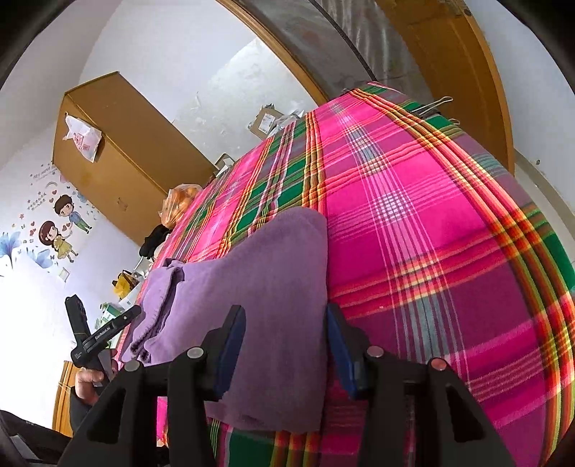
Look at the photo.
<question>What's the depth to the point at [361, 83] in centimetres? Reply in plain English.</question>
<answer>The point at [361, 83] lies at roughly 118.2 cm from the camera.</answer>
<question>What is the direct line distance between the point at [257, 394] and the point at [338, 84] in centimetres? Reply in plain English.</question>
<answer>The distance separating the point at [257, 394] and the point at [338, 84] is roughly 175.2 cm.</answer>
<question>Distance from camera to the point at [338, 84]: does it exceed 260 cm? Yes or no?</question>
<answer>no</answer>
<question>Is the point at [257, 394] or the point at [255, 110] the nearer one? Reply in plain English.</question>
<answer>The point at [257, 394] and the point at [255, 110] differ in depth, and the closer of them is the point at [257, 394].</answer>
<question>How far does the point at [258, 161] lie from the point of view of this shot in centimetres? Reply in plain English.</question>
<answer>From the viewpoint of this photo, the point at [258, 161] is 50.0 cm away.</answer>
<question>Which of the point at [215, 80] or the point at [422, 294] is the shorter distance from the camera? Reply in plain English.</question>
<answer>For the point at [215, 80] versus the point at [422, 294], closer to the camera is the point at [422, 294].</answer>
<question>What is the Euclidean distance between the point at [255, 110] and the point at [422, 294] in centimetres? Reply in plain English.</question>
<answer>The actual distance between the point at [255, 110] and the point at [422, 294] is close to 155.6 cm.</answer>
